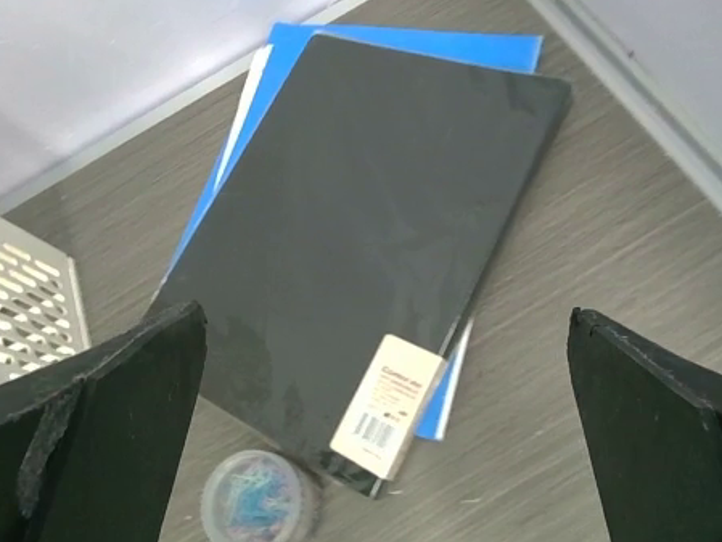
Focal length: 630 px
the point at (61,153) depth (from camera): 60.7 cm.
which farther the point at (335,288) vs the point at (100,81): The point at (100,81).
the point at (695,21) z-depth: 40.1 cm.
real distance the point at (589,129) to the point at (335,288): 22.2 cm.
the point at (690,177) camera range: 42.4 cm.
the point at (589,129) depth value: 45.6 cm.
